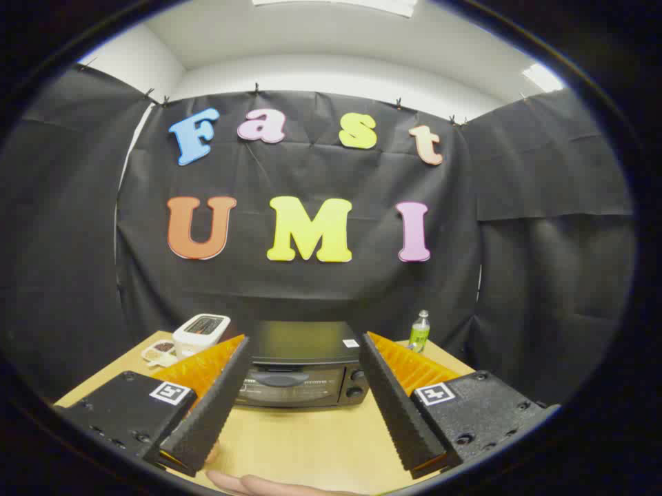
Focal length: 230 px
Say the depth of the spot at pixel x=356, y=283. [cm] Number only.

91.3

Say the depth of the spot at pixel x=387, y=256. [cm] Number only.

95.5

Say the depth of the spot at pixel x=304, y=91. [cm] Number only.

101.1

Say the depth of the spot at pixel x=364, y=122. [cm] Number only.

106.6

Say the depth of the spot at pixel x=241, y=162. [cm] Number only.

92.2

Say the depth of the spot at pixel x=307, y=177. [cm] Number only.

98.1

